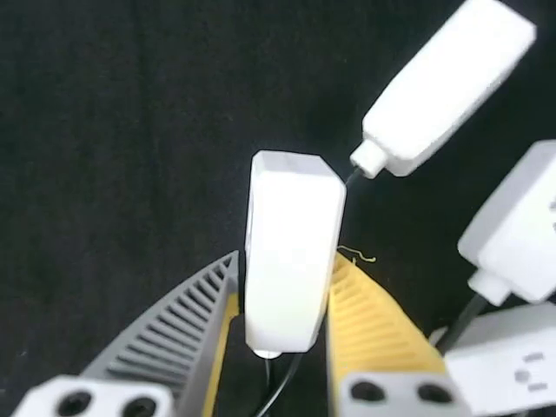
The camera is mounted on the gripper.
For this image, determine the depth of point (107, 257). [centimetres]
Roughly 16.9 centimetres
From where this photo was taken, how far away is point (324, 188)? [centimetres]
Roughly 9.9 centimetres
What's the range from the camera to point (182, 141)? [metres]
Roughly 0.161 metres
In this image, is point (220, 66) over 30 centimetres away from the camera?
No
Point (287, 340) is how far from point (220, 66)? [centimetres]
Roughly 10.7 centimetres
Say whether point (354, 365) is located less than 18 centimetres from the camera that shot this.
Yes
